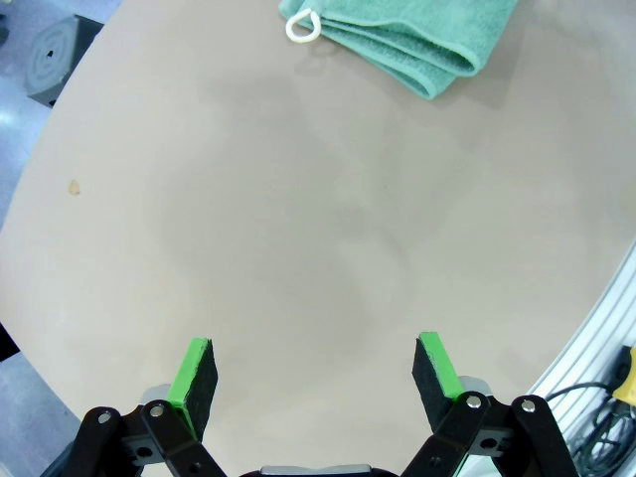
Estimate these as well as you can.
**Question:** Is the spot at (x=50, y=452) farther from the camera than the spot at (x=16, y=281)? (Y/N)
**Answer:** Y

**Question:** Is the spot at (x=315, y=451) farther from the camera than the spot at (x=514, y=79)? (Y/N)
**Answer:** Y

**Question:** Is the spot at (x=259, y=43) farther from the camera than the spot at (x=32, y=364)? (Y/N)
**Answer:** N

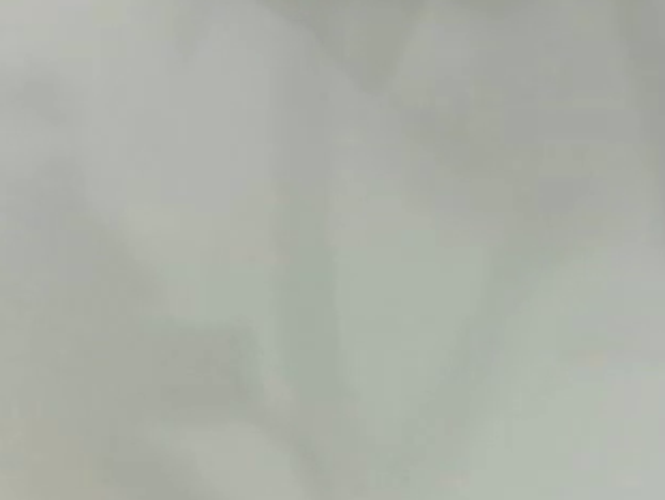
**Question:** Is the spot at (x=112, y=350) farther from the camera than the spot at (x=646, y=56)? (Y/N)
**Answer:** N

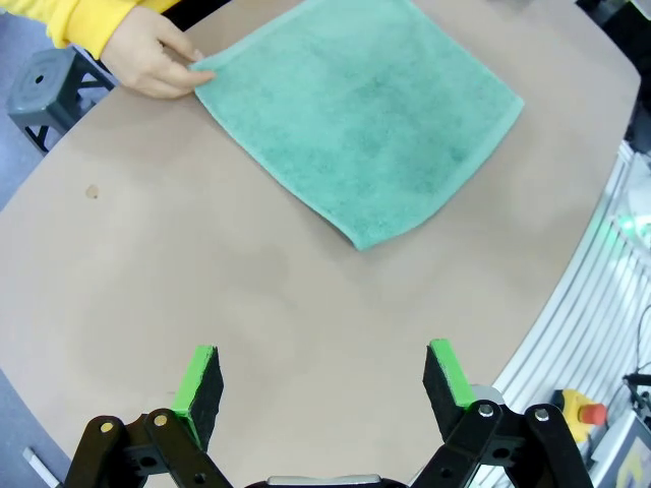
**Question:** Is the spot at (x=67, y=181) farther from the camera than the spot at (x=473, y=131)? (Y/N)
**Answer:** N

